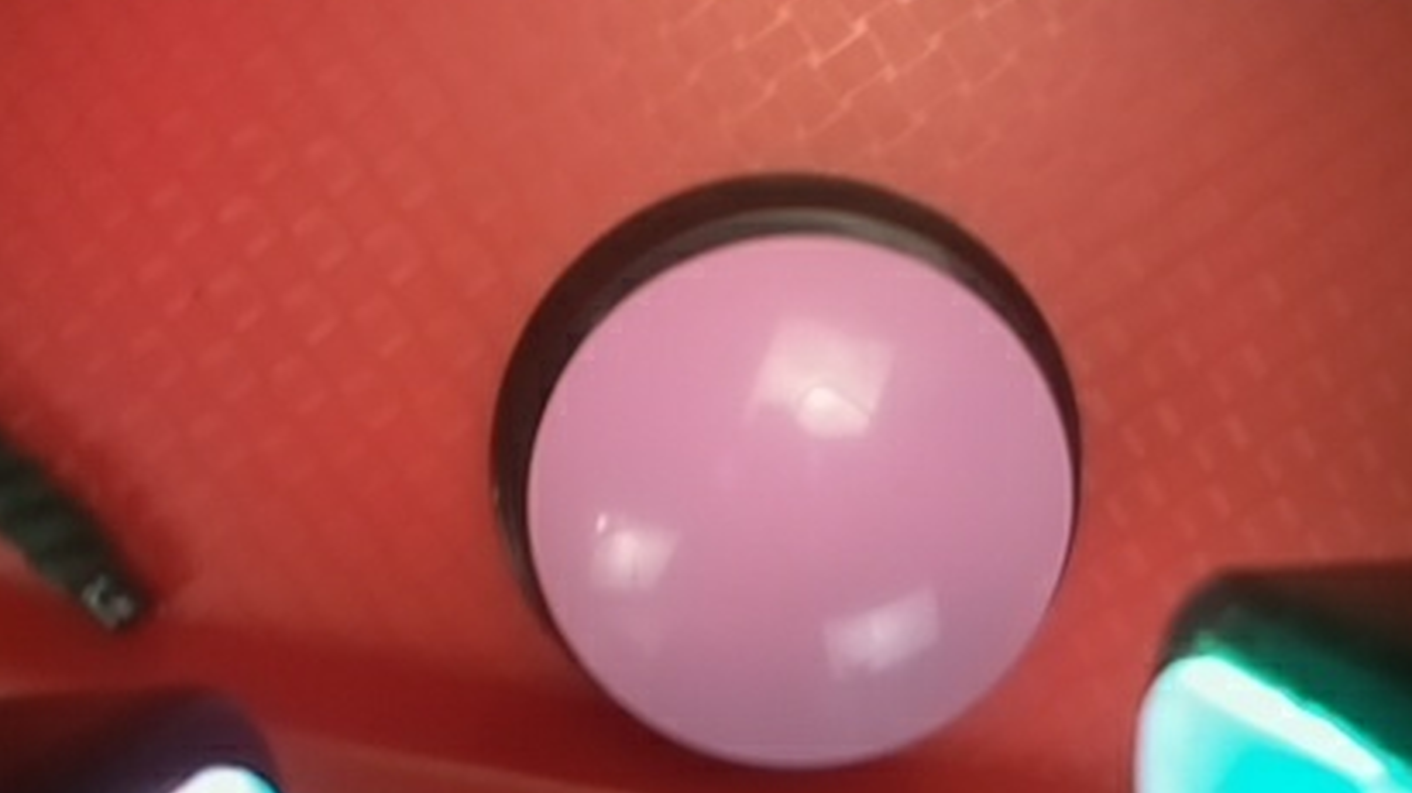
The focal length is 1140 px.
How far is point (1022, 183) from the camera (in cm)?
17.5
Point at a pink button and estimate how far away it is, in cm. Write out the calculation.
Location: (805, 454)
Opposite edges: (527, 499), (1073, 499)
Size in pixels = 1073 - 527 = 546 px
Physical size ≈ 7.0 cm
Distance = focal length × physical size / size in pixels = 1140 × 7.0 / 546 = 14.6 cm
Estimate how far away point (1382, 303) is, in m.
0.178
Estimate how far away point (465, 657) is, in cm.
18.0
